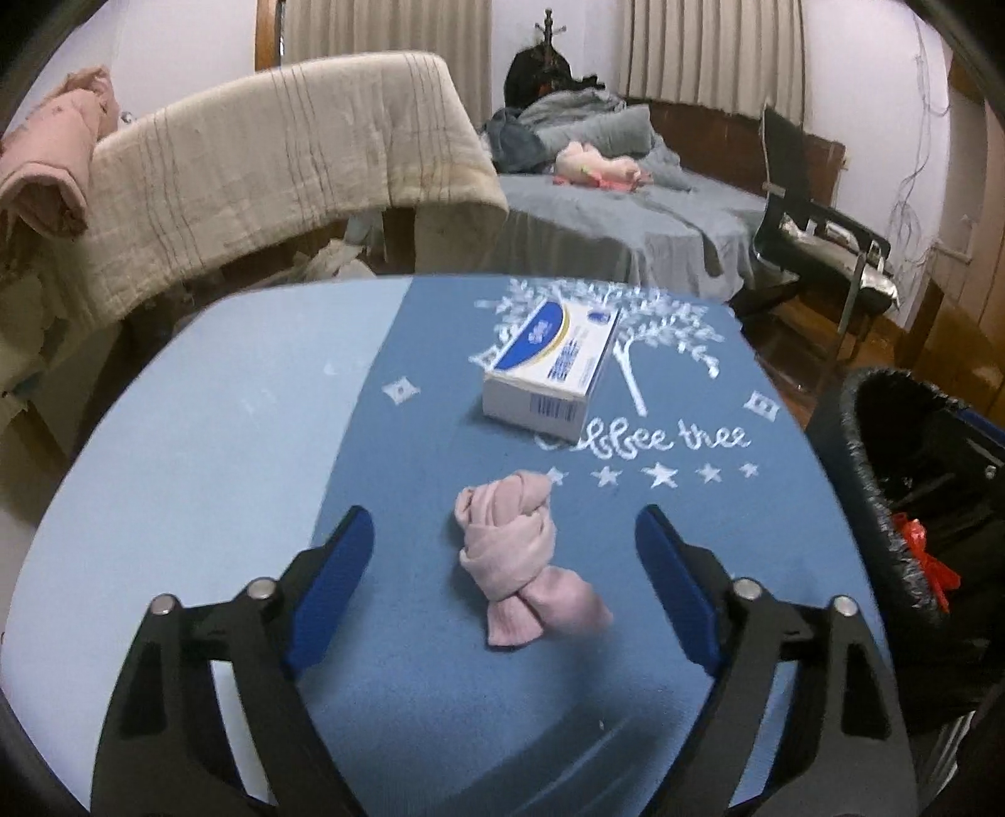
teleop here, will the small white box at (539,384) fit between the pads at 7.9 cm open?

yes

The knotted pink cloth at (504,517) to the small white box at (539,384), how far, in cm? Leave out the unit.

7.6

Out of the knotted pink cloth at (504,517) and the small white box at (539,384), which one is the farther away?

small white box

